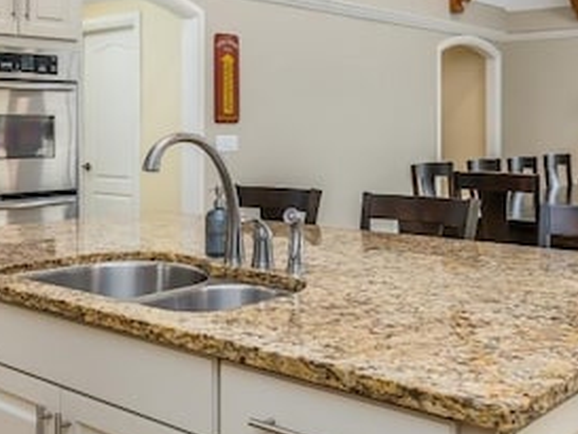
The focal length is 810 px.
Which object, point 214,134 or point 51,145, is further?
point 214,134

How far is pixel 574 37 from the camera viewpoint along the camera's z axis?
8.44 m

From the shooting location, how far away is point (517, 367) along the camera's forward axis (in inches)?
47.9

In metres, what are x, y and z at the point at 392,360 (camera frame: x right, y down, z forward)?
(0.15, 0.21, 1.23)

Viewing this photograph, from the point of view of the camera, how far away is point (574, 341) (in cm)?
137

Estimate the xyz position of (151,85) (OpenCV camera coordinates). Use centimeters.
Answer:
(-103, -99, 596)

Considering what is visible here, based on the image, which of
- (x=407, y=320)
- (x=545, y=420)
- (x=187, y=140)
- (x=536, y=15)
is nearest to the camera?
(x=545, y=420)

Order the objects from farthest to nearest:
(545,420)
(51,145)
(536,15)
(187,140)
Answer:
1. (536,15)
2. (51,145)
3. (187,140)
4. (545,420)

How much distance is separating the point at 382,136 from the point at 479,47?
2209 millimetres

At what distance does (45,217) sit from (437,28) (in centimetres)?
486

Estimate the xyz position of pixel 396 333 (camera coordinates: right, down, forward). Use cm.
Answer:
(18, 20, 141)

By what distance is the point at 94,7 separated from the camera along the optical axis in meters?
6.41

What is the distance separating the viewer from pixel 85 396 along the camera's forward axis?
5.48ft

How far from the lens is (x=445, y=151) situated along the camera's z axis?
30.2 ft

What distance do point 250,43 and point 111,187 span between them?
1614 millimetres

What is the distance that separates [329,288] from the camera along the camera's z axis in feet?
5.90

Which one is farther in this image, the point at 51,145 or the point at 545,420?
the point at 51,145

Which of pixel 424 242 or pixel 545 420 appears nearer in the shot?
pixel 545 420

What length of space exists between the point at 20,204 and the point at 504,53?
6.44 m

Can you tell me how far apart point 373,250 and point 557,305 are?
0.76 meters

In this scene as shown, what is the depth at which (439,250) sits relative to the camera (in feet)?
7.72

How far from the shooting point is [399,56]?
725 cm

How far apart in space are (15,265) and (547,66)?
767 centimetres
